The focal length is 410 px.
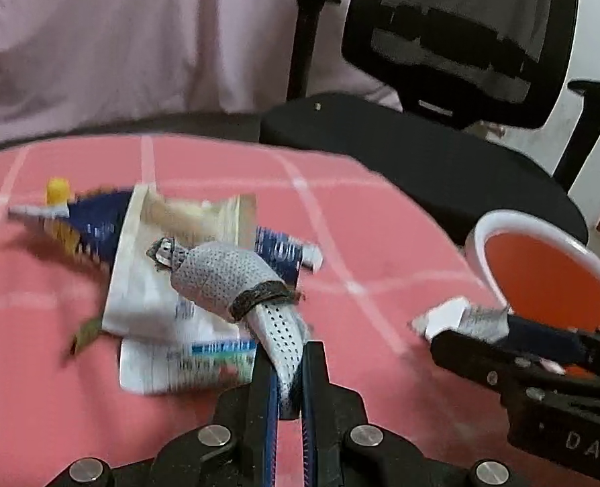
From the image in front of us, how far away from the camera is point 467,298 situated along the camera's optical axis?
0.24m

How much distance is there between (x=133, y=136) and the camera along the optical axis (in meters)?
0.33

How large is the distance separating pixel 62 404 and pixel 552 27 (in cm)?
93.5

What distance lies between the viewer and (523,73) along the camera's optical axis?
27.67 inches

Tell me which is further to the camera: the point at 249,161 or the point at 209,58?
the point at 209,58

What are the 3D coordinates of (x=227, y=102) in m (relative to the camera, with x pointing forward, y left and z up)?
(0.950, 0.173, 0.344)

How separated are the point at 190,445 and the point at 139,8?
3.247ft

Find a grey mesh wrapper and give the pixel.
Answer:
(231,280)

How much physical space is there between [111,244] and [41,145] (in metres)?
0.20

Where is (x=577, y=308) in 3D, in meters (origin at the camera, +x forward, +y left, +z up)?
(0.425, -0.347, -0.080)

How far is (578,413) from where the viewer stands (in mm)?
98

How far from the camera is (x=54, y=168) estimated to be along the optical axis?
26.7cm

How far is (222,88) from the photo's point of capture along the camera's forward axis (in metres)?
0.92

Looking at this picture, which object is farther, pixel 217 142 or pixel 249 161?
pixel 217 142

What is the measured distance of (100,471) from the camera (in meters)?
0.06

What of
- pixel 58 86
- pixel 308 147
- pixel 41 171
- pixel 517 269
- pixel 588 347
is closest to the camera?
pixel 588 347

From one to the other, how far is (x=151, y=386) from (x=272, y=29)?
0.96 metres

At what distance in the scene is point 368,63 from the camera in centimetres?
81.5
